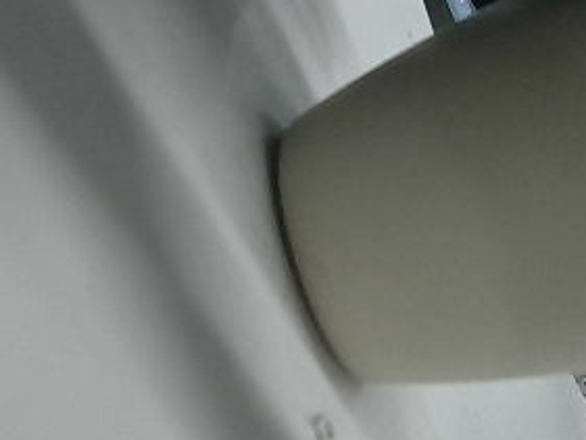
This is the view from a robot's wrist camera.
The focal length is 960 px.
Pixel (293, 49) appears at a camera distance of 8.9 inches.
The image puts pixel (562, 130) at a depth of 5.6 inches.
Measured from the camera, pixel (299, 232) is 6.7 inches away.
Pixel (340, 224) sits 6.5 inches from the camera.
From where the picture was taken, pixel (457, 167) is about 6.0 inches away.
